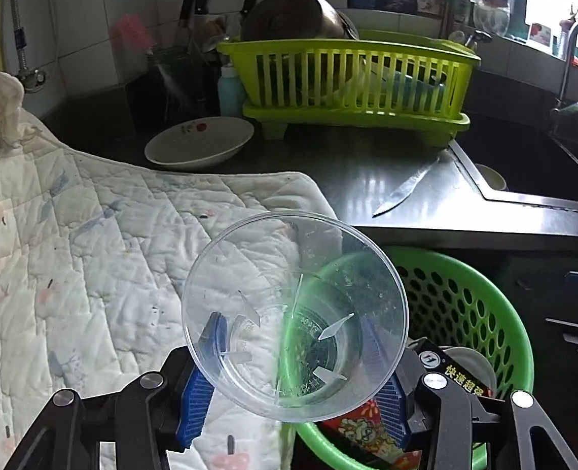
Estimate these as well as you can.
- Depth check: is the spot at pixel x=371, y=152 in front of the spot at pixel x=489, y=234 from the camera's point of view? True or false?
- false
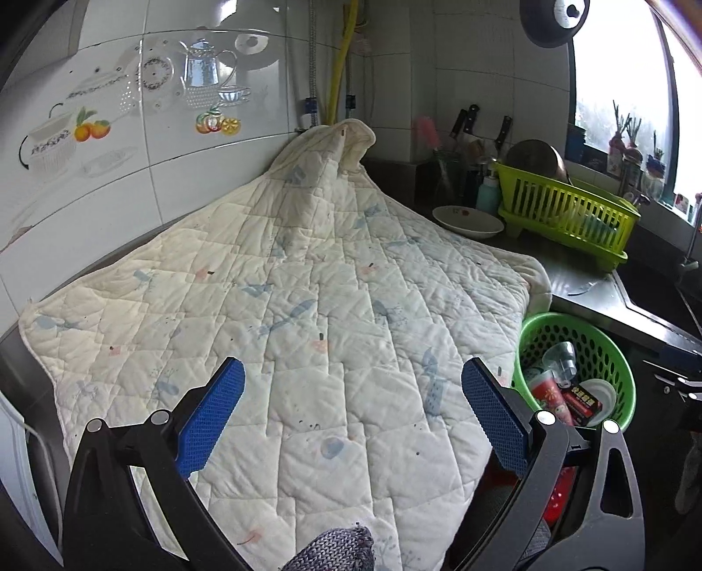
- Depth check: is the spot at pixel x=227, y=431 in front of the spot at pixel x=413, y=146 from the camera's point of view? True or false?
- true
